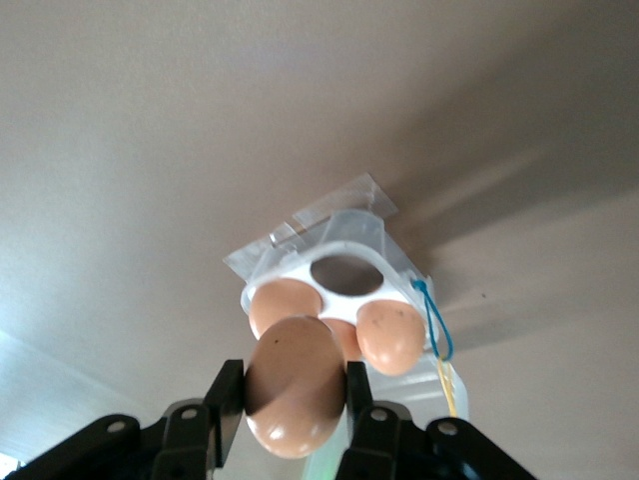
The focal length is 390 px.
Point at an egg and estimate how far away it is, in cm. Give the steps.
Pixel: (296, 377)
Edges: (295, 317), (295, 457)
Size in pixels = 457 − 317 = 140 px
Real size ≈ 5.1 cm
Depth = focal length × real size / size in pixels = 390 × 5.1 / 140 = 14.2 cm
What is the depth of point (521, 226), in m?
0.209
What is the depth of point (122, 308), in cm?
36.1
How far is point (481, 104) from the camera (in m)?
0.170
